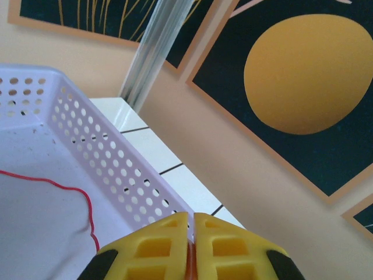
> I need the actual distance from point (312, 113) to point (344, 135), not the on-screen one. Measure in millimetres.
Just about 54 mm.
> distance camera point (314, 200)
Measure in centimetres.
I'd estimate 36.7 cm.
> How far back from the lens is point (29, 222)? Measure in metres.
Close to 0.216 m.
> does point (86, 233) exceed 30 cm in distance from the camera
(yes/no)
no
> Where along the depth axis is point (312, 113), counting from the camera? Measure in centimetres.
I'd estimate 34.9 cm.
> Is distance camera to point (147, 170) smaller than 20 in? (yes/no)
yes
